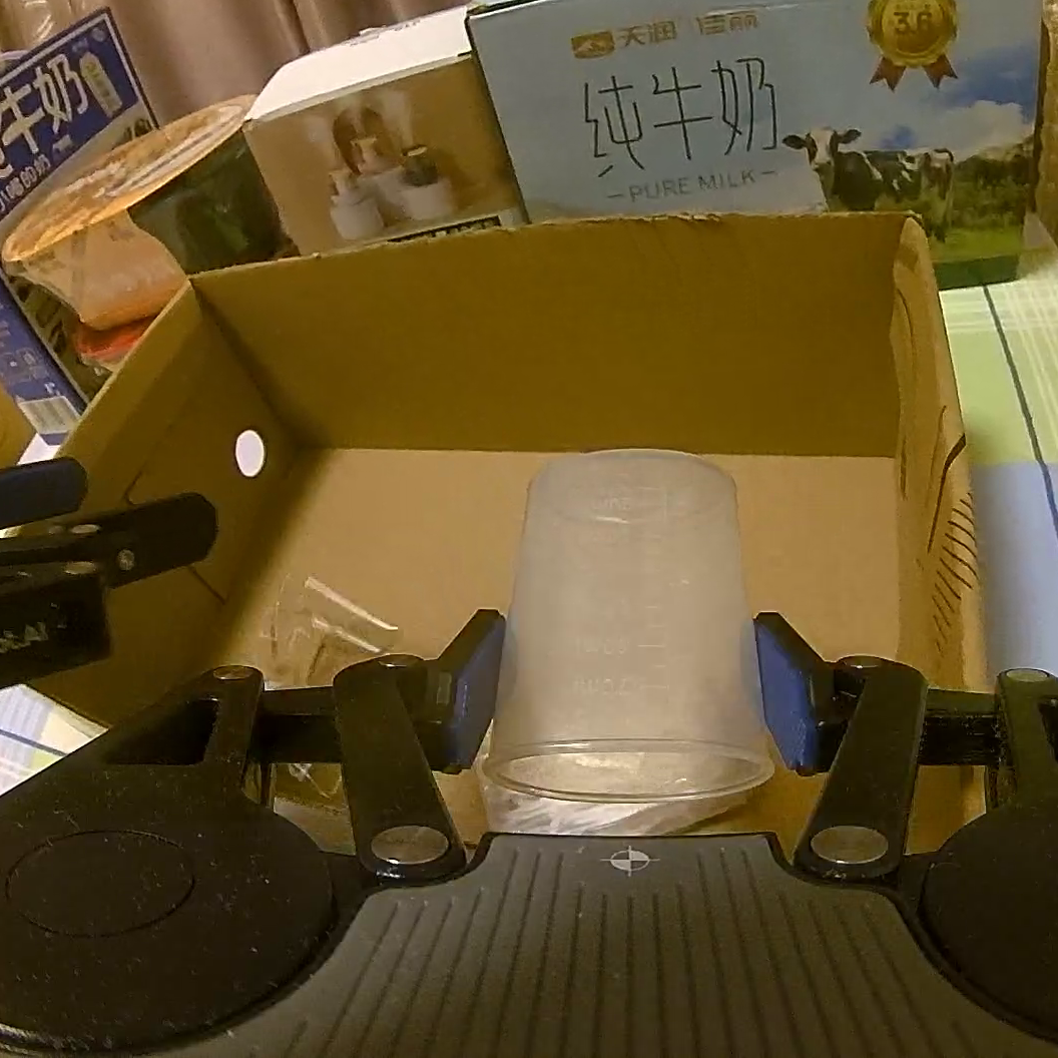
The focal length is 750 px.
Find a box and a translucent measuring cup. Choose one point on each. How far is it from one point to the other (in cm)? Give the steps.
Box: pixel (551, 255), depth ≈ 28.0 cm
Translucent measuring cup: pixel (630, 587), depth ≈ 13.1 cm
Offset in the image plane ≈ 10.3 cm
Depth offset = 28.0 - 13.1 = 14.9 cm
Straight-line distance = sqrt(offset in the image plane^2 + depth offset^2) = sqrt(10.3^2 + 14.9^2) = 18.1 cm
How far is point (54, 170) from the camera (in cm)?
40.1
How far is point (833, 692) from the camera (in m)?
0.096
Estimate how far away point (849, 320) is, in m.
0.275
